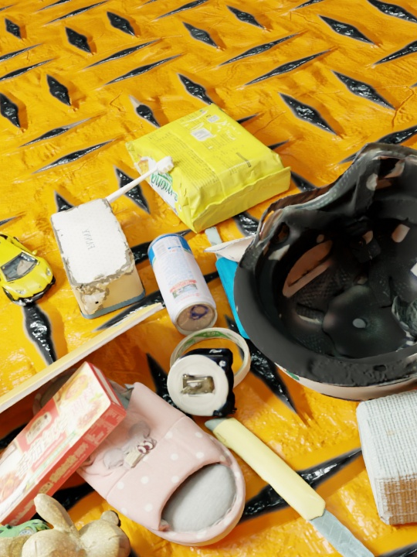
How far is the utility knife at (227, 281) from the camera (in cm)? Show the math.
Edges: (212, 227), (247, 337)
Physical size across the view ≈ 13.9 cm
Size in the image = sqrt((247 - 212)^2 + (337 - 227)^2) = 115 px
Focal length ≈ 710 px
Distance from the camera = focal length * physical size / size in the image = 710 * 13.9 / 115 = 85.8 cm
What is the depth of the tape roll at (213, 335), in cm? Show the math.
Edges: (175, 347), (249, 372)
Physical size across the view ≈ 8.4 cm
Size in the image = sqrt((249 - 175)^2 + (372 - 347)^2) = 78 px
Distance from the camera = focal length * physical size / size in the image = 710 * 8.4 / 78 = 76.5 cm
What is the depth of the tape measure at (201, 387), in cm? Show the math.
Edges: (201, 348), (201, 416)
Physical size across the view ≈ 6.8 cm
Size in the image = 416 - 348 = 68 px
Distance from the camera = focal length * physical size / size in the image = 710 * 6.8 / 68 = 71.0 cm
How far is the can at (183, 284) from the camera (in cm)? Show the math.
Edges: (162, 234), (200, 329)
Physical size across the view ≈ 12.0 cm
Size in the image = sqrt((200 - 162)^2 + (329 - 234)^2) = 102 px
Distance from the camera = focal length * physical size / size in the image = 710 * 12.0 / 102 = 83.5 cm
